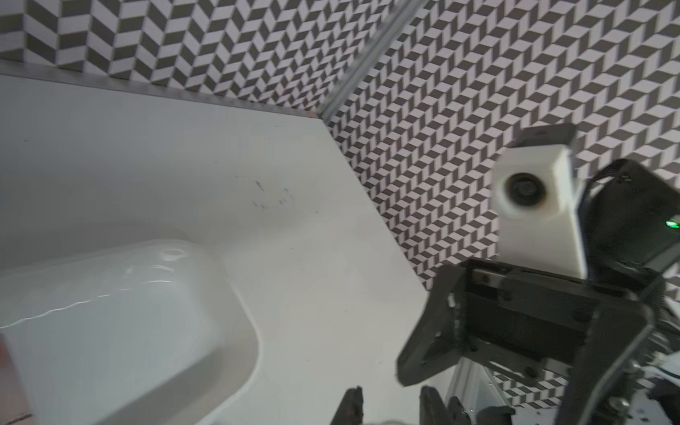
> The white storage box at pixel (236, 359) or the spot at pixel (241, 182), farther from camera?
the spot at pixel (241, 182)
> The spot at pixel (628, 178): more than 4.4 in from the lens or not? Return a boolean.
true
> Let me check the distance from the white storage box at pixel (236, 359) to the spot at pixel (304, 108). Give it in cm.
62.2 cm
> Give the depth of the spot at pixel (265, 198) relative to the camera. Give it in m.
0.516 m
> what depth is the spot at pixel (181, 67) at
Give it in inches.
20.1 in
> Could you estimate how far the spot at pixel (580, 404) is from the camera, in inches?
3.7 in
